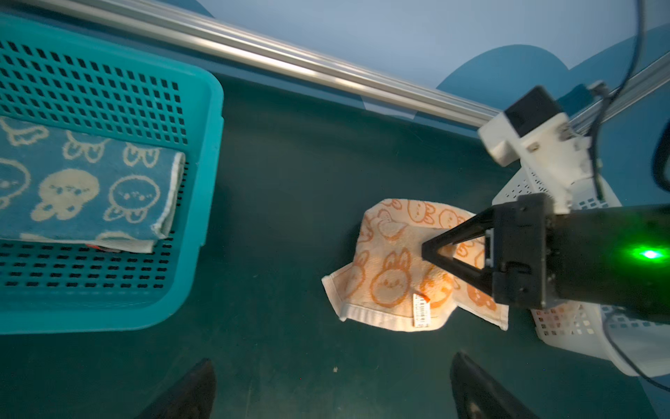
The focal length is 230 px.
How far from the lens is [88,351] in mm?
222

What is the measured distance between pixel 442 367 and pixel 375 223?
0.22m

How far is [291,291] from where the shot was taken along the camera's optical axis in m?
0.30

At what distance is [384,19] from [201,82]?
1.000ft

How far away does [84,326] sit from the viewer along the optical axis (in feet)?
0.51

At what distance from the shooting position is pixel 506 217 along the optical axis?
0.525 feet

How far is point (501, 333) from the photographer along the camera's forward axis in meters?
0.38

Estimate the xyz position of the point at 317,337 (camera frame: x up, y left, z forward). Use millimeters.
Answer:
(-139, 18, 292)

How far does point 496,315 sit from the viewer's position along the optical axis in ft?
1.28

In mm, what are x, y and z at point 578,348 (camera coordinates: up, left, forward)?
(-179, -363, 343)

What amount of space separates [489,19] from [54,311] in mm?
609

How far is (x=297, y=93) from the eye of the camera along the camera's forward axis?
1.423 ft

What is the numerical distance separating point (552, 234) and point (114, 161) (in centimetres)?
42.8

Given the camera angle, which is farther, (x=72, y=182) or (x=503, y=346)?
(x=503, y=346)

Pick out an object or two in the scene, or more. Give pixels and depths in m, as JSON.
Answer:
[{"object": "teal basket", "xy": [202, 182], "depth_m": 0.209}, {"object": "folded blue-and-cream towel", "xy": [79, 189], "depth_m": 0.256}]

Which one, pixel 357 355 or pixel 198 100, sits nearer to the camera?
pixel 198 100

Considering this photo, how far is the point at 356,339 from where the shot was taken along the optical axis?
0.31 meters
